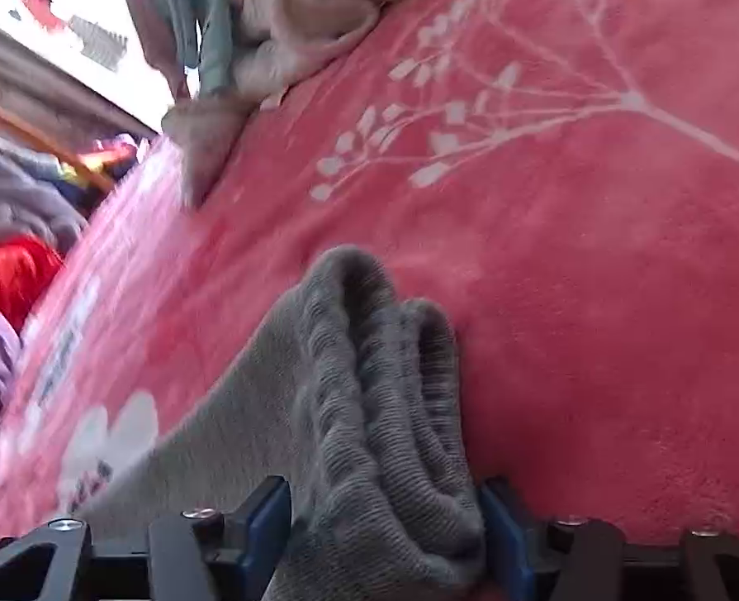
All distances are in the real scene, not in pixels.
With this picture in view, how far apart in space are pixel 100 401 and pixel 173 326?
11.6cm

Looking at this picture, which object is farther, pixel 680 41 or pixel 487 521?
pixel 680 41

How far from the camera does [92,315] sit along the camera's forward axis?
2.047 ft

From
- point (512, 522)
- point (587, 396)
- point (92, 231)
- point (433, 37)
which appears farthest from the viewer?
point (92, 231)

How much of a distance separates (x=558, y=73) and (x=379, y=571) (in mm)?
173

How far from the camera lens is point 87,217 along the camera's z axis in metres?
1.575

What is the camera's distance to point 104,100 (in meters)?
2.015

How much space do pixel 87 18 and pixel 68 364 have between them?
300.3 centimetres

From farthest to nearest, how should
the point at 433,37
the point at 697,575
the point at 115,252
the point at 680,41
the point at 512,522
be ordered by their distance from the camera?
the point at 115,252 → the point at 433,37 → the point at 680,41 → the point at 512,522 → the point at 697,575

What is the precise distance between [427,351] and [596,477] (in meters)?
0.051

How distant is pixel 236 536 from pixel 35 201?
1.625 metres

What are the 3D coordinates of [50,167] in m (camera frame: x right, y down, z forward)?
(-0.883, -0.381, 1.518)

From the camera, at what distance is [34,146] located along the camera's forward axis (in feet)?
4.846

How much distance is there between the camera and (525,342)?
150 millimetres

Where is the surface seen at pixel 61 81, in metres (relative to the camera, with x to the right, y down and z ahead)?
(-1.125, -0.818, 1.953)

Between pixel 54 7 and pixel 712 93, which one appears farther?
pixel 54 7

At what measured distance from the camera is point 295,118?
0.392m

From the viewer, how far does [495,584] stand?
109 mm

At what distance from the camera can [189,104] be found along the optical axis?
1.554ft

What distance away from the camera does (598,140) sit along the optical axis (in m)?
0.167

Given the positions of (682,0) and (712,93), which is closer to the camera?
(712,93)

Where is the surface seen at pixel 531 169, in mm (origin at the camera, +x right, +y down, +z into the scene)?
(51, -42, 186)

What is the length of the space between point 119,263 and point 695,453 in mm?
624
